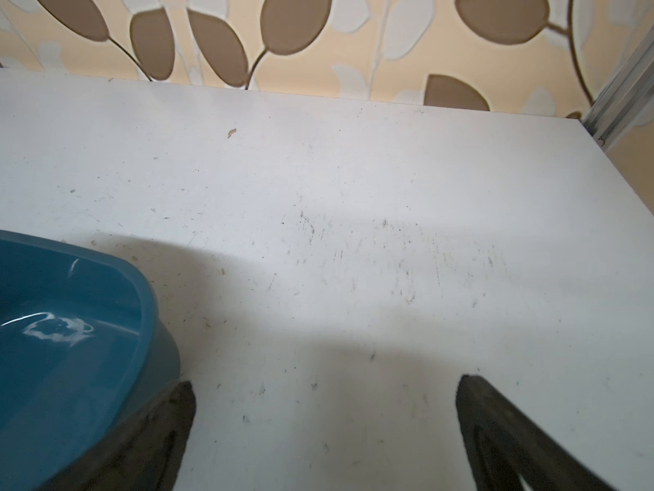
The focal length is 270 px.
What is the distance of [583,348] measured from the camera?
0.630ft

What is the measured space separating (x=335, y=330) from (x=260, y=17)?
0.388m

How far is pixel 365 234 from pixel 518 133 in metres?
0.269

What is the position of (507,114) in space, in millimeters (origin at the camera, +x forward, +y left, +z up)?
(388, -248, 169)

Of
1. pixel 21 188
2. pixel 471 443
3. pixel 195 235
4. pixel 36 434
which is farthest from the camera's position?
pixel 21 188

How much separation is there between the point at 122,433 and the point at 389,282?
0.585 feet

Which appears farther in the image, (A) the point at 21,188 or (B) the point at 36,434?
(A) the point at 21,188

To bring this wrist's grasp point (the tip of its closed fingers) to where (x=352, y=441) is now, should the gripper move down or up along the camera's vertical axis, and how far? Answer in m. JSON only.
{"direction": "down", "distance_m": 0.051}

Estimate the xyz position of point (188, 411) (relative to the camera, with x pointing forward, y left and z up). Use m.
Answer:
(0.100, 0.051, -0.057)

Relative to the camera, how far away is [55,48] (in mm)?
405

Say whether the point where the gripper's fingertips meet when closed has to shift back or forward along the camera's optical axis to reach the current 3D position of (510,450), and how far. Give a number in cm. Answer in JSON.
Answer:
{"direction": "back", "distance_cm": 2.0}

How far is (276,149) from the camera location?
321 millimetres

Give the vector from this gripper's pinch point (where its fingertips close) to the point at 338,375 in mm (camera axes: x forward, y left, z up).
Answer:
(78, -10, -26)

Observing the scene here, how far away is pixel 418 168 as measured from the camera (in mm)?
307

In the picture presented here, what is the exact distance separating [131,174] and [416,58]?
15.04 inches

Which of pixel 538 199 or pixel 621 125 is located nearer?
pixel 538 199

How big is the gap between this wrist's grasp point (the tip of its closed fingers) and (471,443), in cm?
5.3

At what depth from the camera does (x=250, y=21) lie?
1.187 feet

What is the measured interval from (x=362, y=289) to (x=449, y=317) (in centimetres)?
6.4

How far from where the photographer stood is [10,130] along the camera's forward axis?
1.072 feet

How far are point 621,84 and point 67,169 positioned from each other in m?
0.681

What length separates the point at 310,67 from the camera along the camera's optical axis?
394 mm

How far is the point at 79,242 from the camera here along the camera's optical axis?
0.225 metres

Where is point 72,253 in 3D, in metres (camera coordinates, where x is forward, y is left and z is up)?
(0.150, 0.144, -0.004)

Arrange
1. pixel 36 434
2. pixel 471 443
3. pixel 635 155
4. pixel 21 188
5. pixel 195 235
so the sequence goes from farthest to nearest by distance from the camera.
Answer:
pixel 635 155 > pixel 21 188 > pixel 195 235 > pixel 36 434 > pixel 471 443

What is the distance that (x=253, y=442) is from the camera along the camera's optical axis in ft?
0.495

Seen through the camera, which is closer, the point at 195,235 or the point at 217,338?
the point at 217,338
